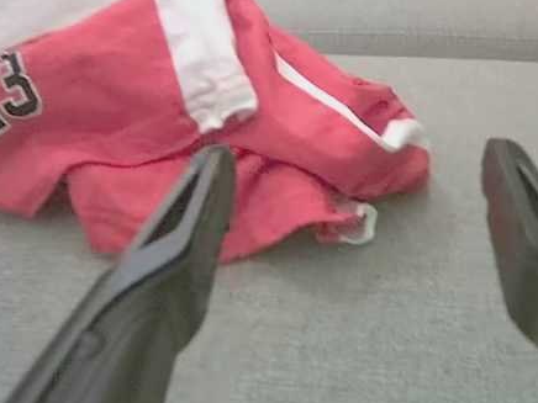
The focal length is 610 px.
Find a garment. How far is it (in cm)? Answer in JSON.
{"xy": [175, 75], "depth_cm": 26.1}
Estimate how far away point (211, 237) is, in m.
0.094
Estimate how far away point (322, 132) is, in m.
0.250
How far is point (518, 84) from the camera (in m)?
0.420
